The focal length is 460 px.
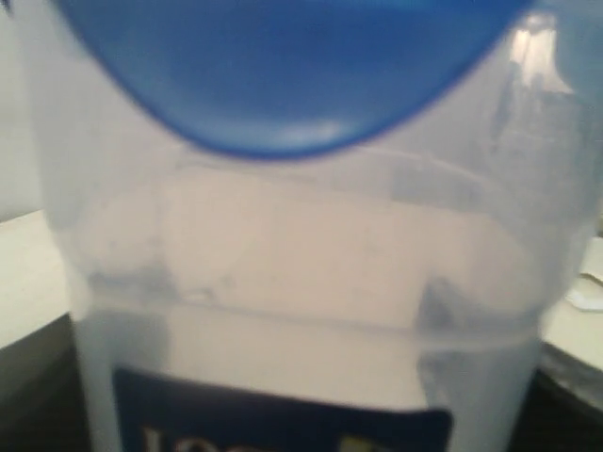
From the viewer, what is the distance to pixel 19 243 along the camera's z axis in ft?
1.570

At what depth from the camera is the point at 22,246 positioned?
1.549 ft

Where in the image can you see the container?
(302, 282)

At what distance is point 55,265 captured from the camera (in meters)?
0.441

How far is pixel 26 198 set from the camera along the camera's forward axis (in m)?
0.548

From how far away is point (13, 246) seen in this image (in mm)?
470

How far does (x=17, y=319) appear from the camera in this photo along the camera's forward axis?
1.157 feet
